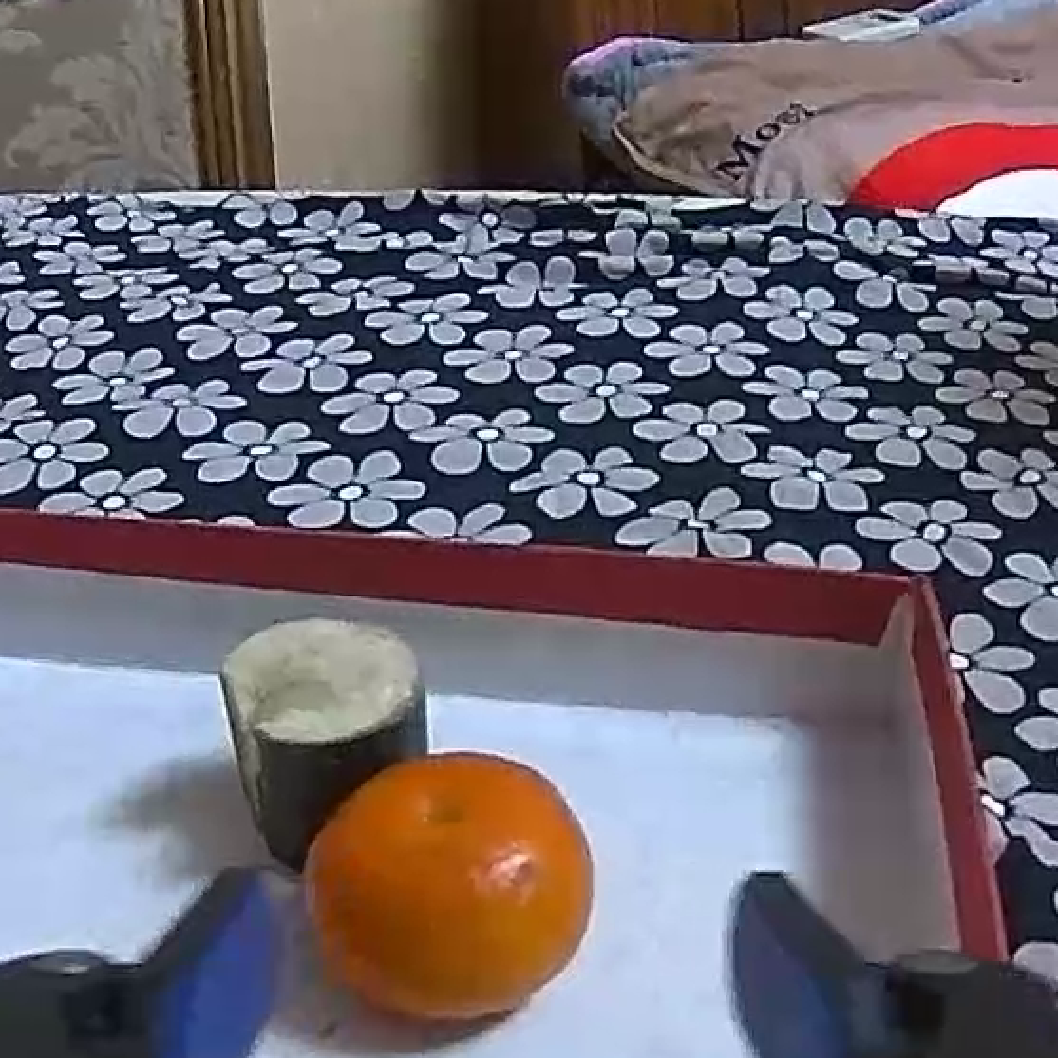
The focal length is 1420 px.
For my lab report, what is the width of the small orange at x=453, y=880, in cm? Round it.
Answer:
4
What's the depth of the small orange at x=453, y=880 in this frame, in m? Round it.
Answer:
0.21
